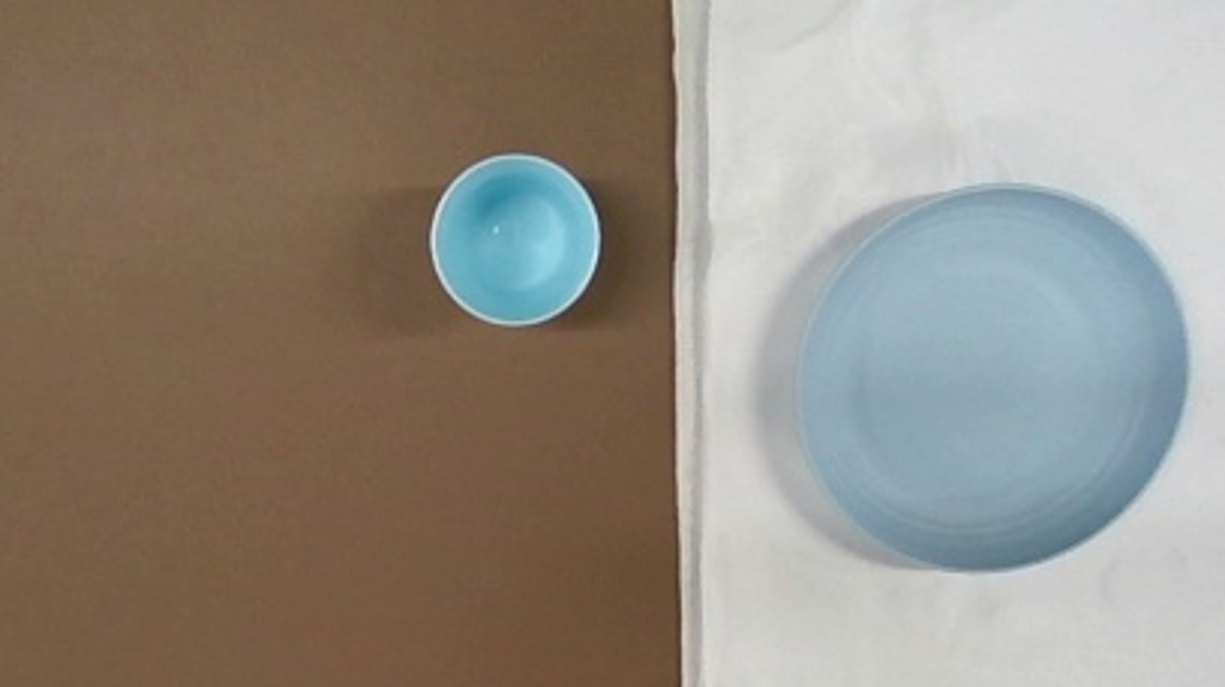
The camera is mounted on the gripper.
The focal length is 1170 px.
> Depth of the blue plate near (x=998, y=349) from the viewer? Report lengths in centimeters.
59.8 centimeters
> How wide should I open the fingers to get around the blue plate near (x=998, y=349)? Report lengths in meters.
0.195 meters
